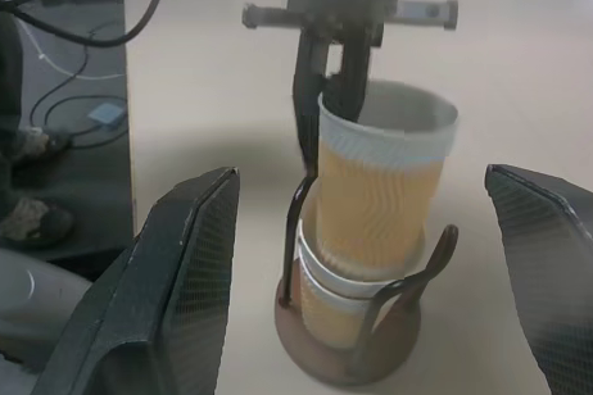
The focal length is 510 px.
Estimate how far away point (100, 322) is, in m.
0.062
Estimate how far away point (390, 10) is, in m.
0.228
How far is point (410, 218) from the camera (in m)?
0.244
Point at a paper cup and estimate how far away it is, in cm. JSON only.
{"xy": [380, 162], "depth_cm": 21.8}
